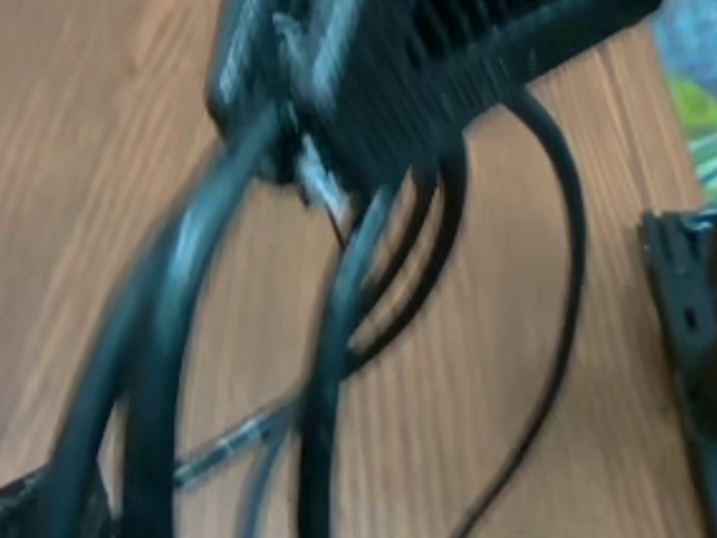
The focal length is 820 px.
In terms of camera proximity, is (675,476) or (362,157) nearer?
(362,157)

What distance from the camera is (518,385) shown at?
47.7cm

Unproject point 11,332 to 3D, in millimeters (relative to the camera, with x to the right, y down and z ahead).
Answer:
(-188, 34, 505)

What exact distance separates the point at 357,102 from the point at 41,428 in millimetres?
425

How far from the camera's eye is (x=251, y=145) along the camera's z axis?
86mm

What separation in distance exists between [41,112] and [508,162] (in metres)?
0.327

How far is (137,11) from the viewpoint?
0.692 metres

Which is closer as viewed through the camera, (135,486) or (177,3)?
(135,486)

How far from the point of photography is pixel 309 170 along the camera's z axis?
89 mm

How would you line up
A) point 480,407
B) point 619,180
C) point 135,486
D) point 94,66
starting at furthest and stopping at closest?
point 94,66 > point 619,180 > point 480,407 > point 135,486

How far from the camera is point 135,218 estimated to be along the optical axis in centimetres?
55.7

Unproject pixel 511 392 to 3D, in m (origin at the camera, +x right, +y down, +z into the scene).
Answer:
(0.089, 0.072, 0.474)

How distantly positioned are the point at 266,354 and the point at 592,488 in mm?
198

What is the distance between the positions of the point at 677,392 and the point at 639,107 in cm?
27.1

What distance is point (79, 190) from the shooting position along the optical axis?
57.1cm

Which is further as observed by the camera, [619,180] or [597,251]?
[619,180]

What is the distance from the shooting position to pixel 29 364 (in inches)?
19.38

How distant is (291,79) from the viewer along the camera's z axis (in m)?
0.086

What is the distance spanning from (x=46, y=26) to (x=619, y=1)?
2.096ft

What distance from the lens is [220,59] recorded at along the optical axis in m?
0.090

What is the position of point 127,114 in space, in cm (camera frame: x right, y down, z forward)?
(-15.8, -11.0, 61.6)

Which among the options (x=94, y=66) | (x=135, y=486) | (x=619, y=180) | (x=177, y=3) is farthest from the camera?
(x=177, y=3)

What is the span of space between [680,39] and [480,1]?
3.006ft
